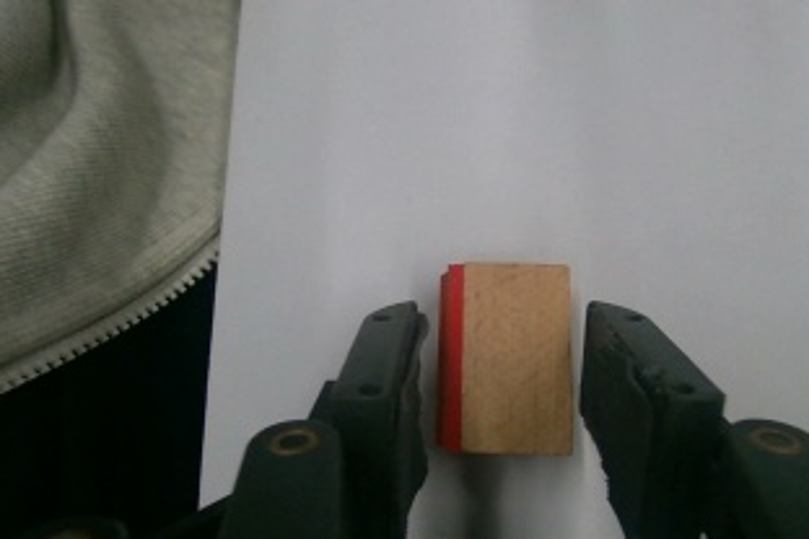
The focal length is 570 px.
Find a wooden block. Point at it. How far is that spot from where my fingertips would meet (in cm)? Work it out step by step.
Where the fingertips would meet: pixel (500, 343), depth ≈ 11.2 cm
Wooden block: pixel (506, 408), depth ≈ 10.3 cm
Forward = object depth − fingertip depth = 10.3 − 11.2 = -0.9 cm
Right of the fingertips ≈ 0.1 cm
Down from the fingertips ≈ 1.1 cm
Distance = √(forward² + right² + down²) = √((-0.9)² + 0.1² + 1.1²) = 1.4 cm
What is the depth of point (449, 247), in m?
0.12
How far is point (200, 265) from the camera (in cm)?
16.6
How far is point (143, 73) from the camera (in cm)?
19.2
